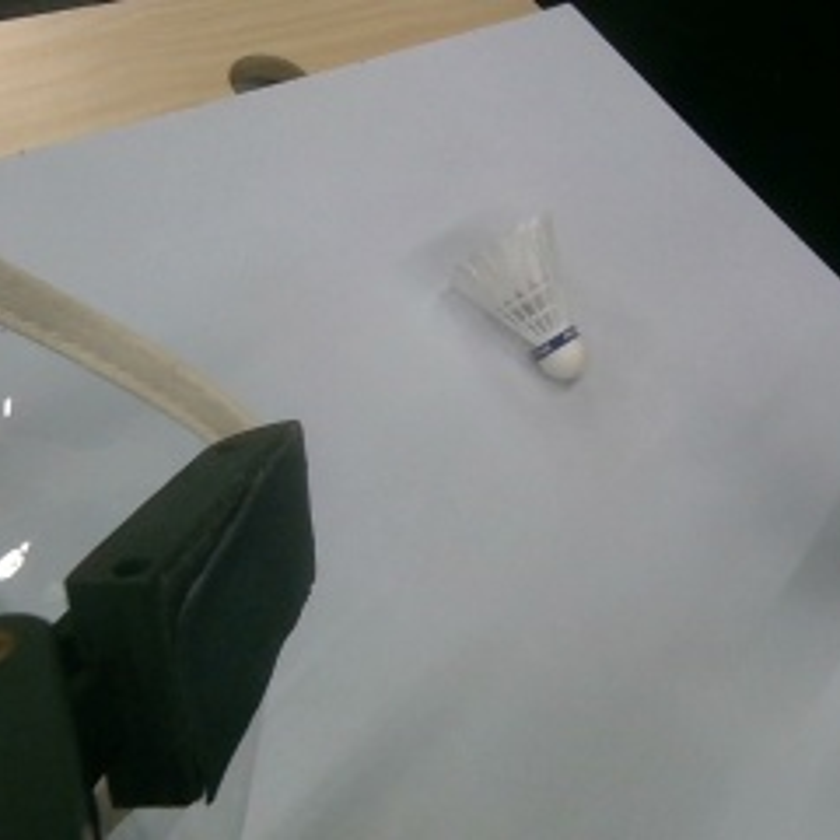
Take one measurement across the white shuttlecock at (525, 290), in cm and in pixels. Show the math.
Actual size: about 7.9 cm
Edges: (494, 241), (579, 374)
Size in pixels = sqrt((579 - 494)^2 + (374 - 241)^2) = 158 px
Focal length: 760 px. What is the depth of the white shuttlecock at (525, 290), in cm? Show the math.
Distance from the camera = focal length * actual size / size in pixels = 760 * 7.9 / 158 = 38.0 cm
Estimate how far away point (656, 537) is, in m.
0.38
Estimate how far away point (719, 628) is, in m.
0.37
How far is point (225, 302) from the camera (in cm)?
35.2
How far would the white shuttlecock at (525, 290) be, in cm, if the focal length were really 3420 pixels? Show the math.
Distance from the camera = focal length * actual size / size in pixels = 3420 * 7.9 / 158 = 171.0 cm
